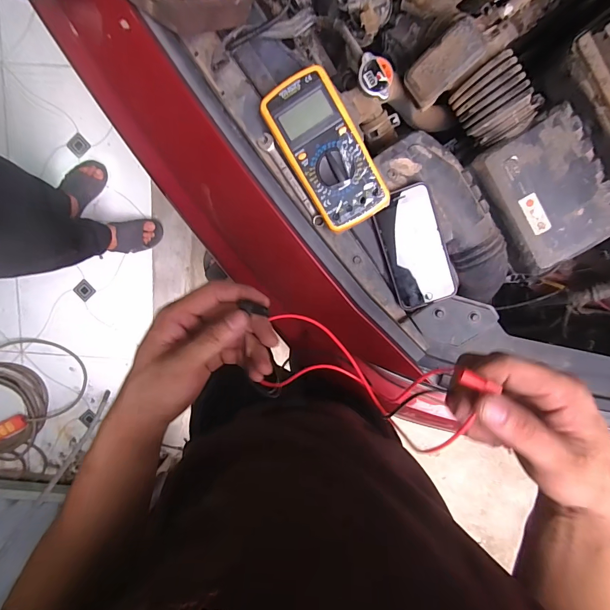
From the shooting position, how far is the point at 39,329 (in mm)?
1362

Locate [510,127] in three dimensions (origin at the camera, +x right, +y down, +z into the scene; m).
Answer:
(0.290, -0.250, 0.516)

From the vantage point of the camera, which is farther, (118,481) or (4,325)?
(4,325)

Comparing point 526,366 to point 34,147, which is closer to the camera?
point 526,366

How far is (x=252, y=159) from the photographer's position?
0.45m

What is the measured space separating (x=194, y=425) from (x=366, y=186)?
1.434ft

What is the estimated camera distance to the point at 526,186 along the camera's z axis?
52.9 centimetres

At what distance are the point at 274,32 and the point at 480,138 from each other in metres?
0.33

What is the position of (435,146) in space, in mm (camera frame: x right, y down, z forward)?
(174, -211, 487)

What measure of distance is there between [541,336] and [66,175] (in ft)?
4.95

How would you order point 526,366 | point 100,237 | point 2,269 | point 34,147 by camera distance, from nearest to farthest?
point 526,366, point 2,269, point 100,237, point 34,147

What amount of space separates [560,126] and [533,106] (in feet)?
0.15

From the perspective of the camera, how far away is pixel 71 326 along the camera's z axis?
137.2 cm

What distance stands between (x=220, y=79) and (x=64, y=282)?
3.731 ft

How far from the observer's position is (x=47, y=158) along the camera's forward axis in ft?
4.45

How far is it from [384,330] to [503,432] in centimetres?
28.7

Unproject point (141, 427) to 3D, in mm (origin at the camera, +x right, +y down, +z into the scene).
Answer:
(-137, 103, 307)

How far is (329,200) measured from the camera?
46.1 centimetres

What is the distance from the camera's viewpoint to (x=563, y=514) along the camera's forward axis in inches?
10.79

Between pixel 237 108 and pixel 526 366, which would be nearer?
pixel 526 366

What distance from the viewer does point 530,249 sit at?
55.5 centimetres

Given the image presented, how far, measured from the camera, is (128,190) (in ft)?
4.24

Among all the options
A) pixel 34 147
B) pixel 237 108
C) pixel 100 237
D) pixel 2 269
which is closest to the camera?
pixel 237 108
